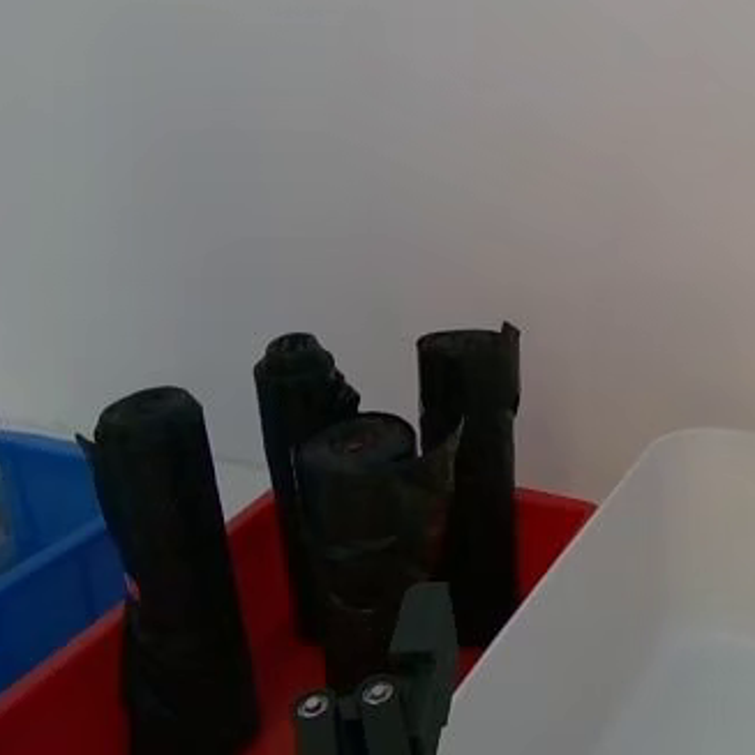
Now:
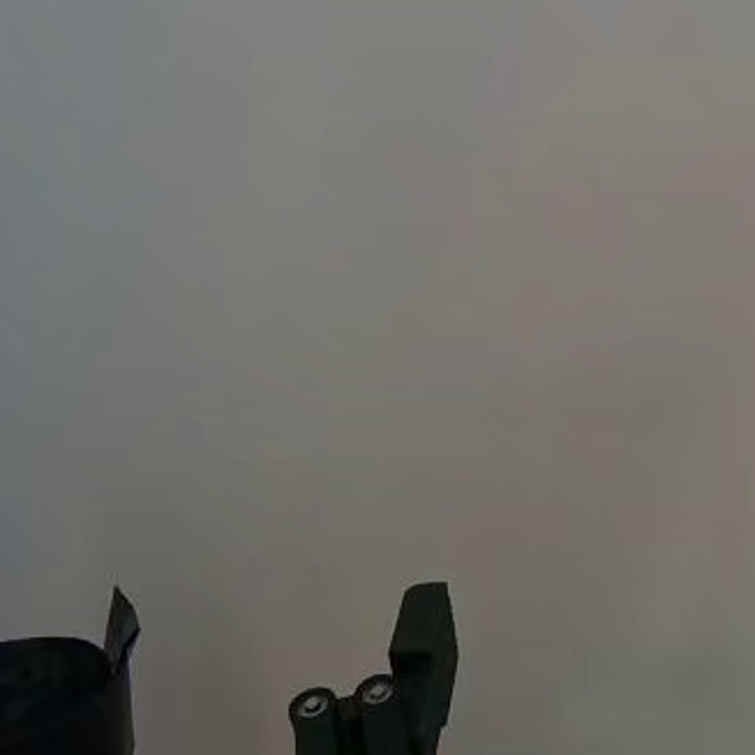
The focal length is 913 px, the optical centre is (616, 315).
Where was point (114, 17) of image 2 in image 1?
[493, 4]
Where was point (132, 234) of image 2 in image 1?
[500, 131]
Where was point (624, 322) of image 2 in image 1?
out of view
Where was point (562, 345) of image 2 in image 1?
out of view
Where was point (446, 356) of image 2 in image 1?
[684, 191]
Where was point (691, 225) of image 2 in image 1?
out of view
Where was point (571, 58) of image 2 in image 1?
out of view
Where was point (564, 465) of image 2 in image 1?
out of view
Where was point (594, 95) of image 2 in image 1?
out of view
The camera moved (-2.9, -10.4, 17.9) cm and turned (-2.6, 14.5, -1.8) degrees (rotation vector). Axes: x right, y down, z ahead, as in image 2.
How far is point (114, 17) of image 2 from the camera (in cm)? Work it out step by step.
In image 1: (493, 4)
Lens distortion: small
With the camera's turn undone = (493, 4) rotated by (2.6, -14.5, 1.8) degrees = (251, -75)
Disparity in x = 251 - 114 = 137 px
Pixels from centre = 251 - 616 = -365 px
Depth = (focal length * move right - pixels from centre * move ahead) / disparity = (913 * (-2.9) - (-365) * 17.9) / 137 = (-2647.7 - (-6533.5)) / 137 = 3885.8 / 137 = 28.4 cm
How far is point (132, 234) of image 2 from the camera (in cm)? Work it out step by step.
In image 1: (500, 131)
Lens distortion: small
With the camera's turn undone = (500, 131) rotated by (2.6, -14.5, 1.8) degrees = (256, 66)
Disparity in y = 66 - 234 = -168 px
Pixels from centre = 66 - 315 = -249 px
Depth = (focal length * move down - pixels from centre * move ahead) / disparity = (913 * (-10.4) - (-249) * 17.9) / (-168) = (-9495.2 - (-4457.1)) / (-168) = -5038.1 / (-168) = 30.0 cm
